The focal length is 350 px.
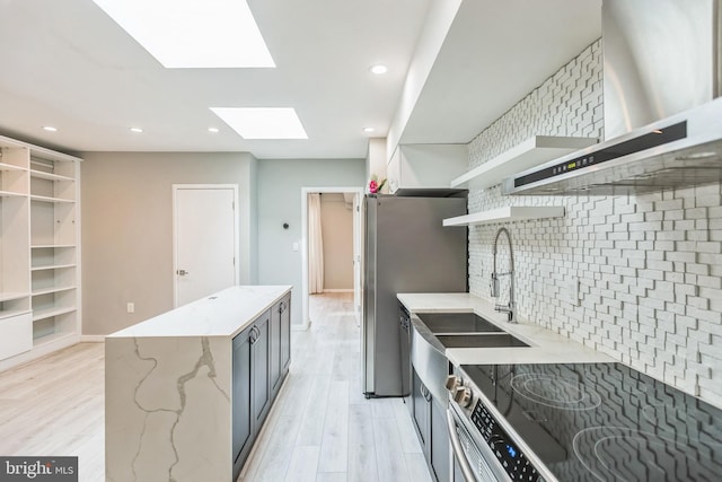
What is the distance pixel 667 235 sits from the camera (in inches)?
44.2

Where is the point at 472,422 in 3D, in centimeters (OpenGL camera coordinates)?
(34, -55, -106)

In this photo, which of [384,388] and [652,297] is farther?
[384,388]

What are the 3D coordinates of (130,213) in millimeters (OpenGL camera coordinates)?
(-3082, 362, -4680)

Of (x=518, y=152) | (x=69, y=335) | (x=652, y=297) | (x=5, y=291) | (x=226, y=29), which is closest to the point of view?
(x=652, y=297)

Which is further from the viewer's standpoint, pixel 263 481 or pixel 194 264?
pixel 194 264

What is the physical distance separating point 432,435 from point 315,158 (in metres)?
4.03

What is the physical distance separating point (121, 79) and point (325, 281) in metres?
6.56

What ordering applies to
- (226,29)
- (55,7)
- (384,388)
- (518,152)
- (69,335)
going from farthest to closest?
(69,335) → (384,388) → (226,29) → (55,7) → (518,152)

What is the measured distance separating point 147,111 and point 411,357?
10.2ft

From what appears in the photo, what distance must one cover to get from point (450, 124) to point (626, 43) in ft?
5.36

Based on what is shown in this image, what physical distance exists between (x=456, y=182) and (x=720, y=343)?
150 centimetres

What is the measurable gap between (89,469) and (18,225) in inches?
123

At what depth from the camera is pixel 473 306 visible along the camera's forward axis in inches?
91.5

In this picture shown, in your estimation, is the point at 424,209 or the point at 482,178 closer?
the point at 482,178

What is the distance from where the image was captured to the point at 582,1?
1.22 metres

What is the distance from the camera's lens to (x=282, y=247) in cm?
504

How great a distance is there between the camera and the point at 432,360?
65.4 inches

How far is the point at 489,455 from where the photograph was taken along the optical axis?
929 mm

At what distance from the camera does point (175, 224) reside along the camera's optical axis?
4.68 meters

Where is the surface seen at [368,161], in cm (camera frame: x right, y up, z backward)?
(9, 99, -438)

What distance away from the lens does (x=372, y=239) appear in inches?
114

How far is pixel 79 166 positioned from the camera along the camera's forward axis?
14.9 ft
